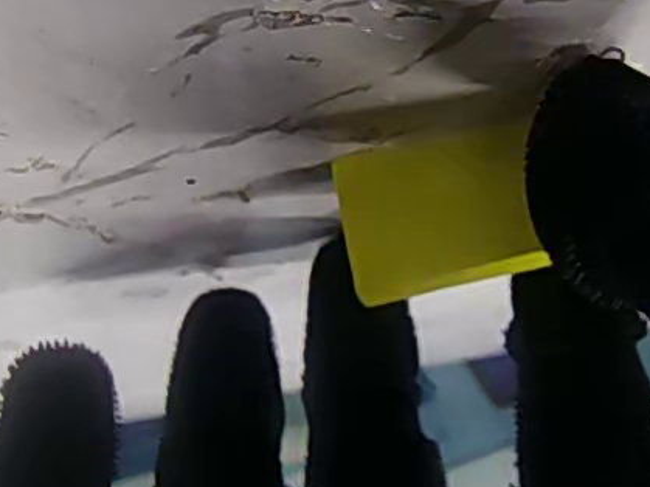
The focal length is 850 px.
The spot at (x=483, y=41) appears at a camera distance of 8.4 cm.
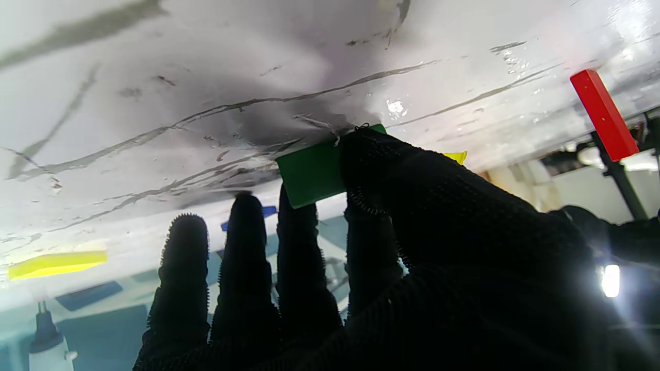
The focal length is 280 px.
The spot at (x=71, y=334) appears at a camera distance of 45.2 cm.
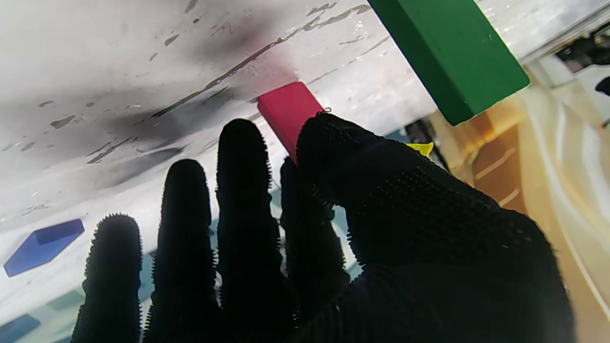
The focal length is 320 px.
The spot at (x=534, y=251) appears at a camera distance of 4.9 cm.
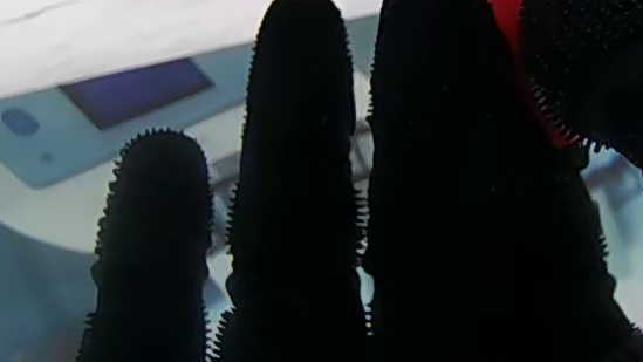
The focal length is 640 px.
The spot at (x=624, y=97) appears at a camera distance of 6.7 cm.
